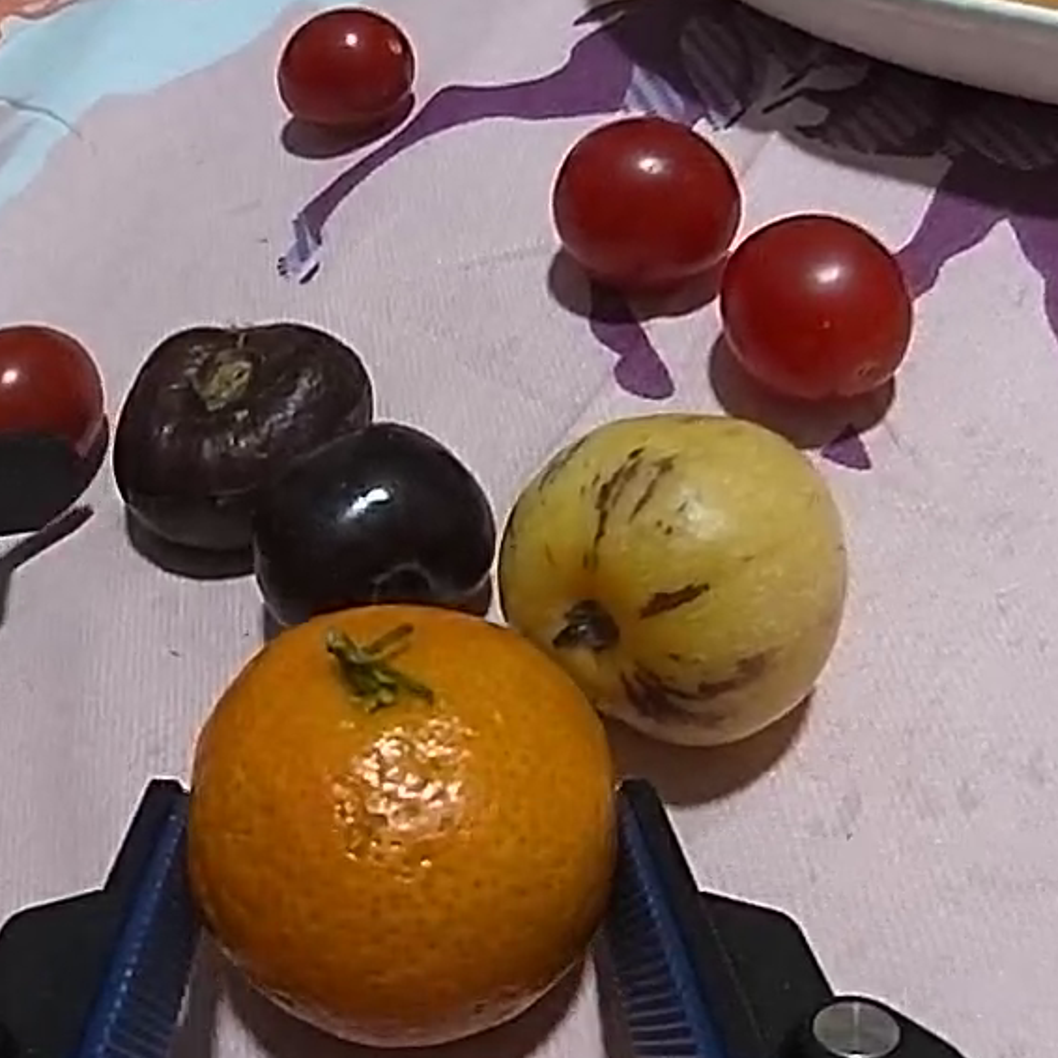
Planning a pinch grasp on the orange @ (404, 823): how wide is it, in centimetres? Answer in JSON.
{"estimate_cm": 4.0}
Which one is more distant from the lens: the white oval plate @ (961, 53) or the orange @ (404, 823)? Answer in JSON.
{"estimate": "white oval plate"}
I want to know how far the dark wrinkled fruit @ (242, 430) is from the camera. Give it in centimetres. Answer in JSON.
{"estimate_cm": 17.1}
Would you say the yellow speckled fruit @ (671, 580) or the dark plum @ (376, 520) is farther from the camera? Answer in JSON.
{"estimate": "dark plum"}
